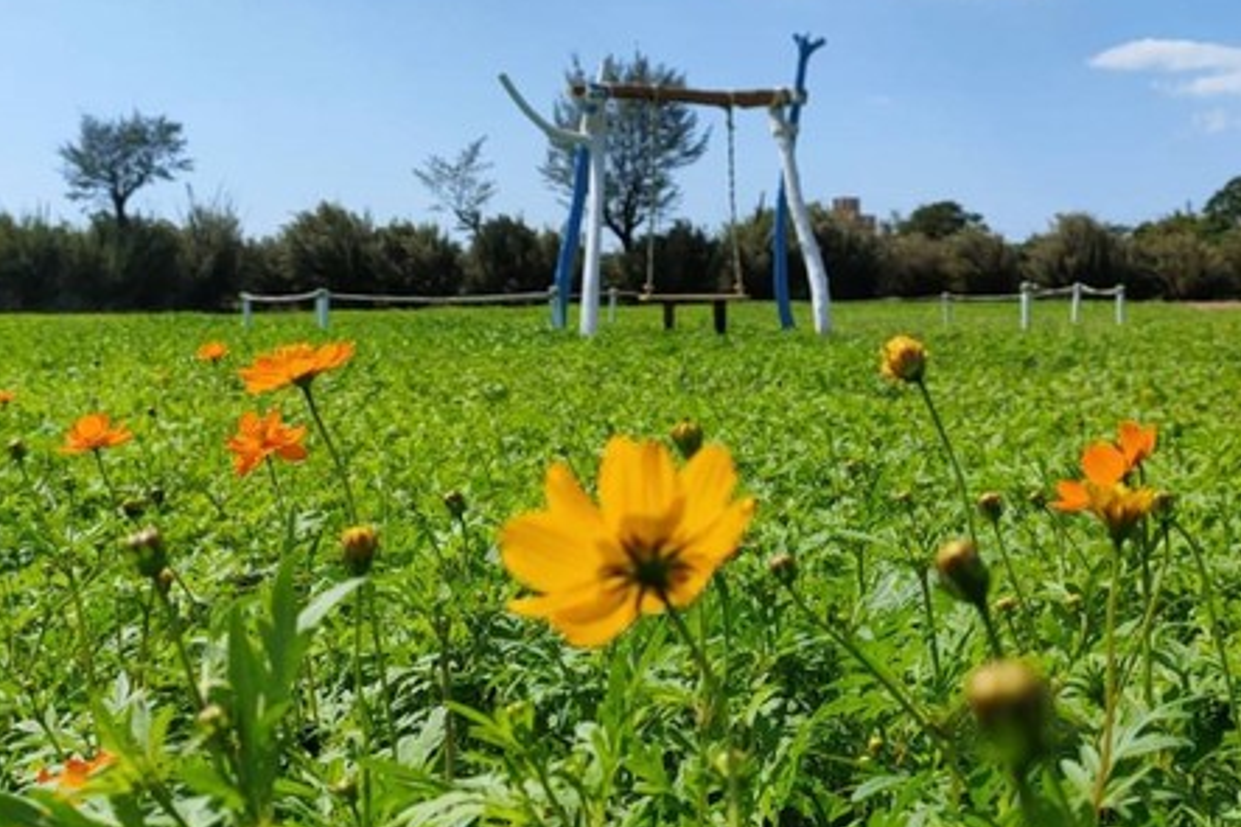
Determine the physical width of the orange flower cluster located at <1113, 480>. 42mm
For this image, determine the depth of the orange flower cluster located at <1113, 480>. 745mm
